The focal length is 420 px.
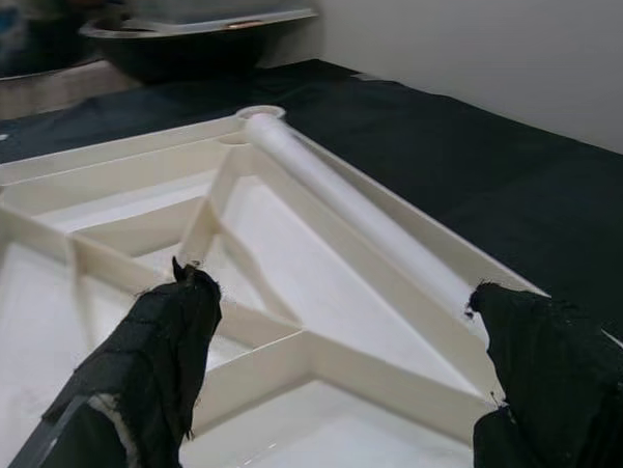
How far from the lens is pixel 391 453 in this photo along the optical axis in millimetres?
187

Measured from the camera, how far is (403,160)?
0.445 metres

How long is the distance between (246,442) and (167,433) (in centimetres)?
13.4

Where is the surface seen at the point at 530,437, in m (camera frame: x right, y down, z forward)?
(0.041, 0.038, 0.077)

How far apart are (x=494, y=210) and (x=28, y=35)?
970mm

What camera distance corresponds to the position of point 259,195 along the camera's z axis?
0.382 metres

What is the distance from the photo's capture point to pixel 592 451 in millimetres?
63

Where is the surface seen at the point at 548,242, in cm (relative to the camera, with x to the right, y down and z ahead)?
(17.9, 0.6, 31.4)

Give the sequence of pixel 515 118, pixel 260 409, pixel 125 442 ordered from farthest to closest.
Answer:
1. pixel 515 118
2. pixel 260 409
3. pixel 125 442

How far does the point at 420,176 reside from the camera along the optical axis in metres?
0.411

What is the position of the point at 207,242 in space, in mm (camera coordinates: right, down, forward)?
(-76, 6, 316)

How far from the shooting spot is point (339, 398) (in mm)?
208

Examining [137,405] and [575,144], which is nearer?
[137,405]

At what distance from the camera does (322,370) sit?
217mm

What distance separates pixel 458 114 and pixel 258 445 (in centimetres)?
49.2

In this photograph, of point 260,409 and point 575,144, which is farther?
point 575,144

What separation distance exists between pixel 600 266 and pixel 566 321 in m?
0.269

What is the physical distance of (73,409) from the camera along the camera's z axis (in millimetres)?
57

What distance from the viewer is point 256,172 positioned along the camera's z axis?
0.413 m

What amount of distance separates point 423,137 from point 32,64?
32.90 inches

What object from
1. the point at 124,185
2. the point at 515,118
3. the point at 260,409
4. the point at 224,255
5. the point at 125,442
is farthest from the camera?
the point at 515,118

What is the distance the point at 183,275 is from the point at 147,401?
0.035 metres

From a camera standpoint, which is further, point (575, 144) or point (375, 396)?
point (575, 144)
